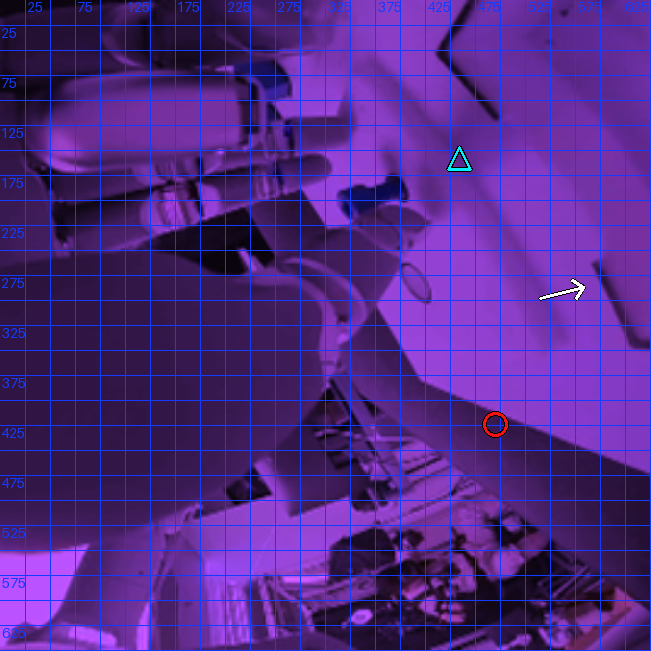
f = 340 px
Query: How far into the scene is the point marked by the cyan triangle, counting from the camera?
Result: approx. 0.095 meters
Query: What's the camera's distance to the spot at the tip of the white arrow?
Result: approx. 0.087 meters
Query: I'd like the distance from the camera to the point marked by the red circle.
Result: approx. 0.205 meters
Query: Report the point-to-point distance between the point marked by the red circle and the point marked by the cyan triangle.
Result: approx. 0.165 meters
